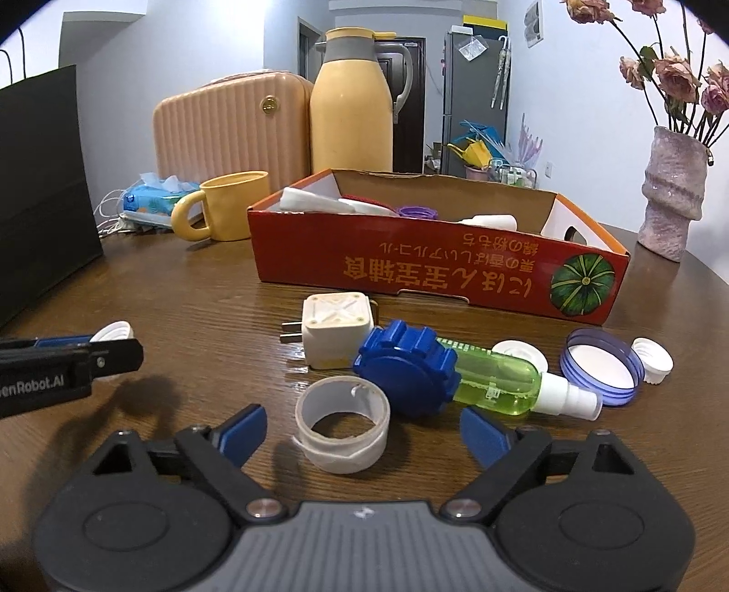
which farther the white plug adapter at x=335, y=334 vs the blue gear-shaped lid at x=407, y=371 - The white plug adapter
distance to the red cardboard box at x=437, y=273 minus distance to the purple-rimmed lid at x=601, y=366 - 0.057 meters
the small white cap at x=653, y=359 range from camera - 0.187 meters
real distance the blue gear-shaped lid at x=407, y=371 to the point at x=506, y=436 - 0.062 meters
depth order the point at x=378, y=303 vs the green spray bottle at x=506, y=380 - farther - The point at x=378, y=303
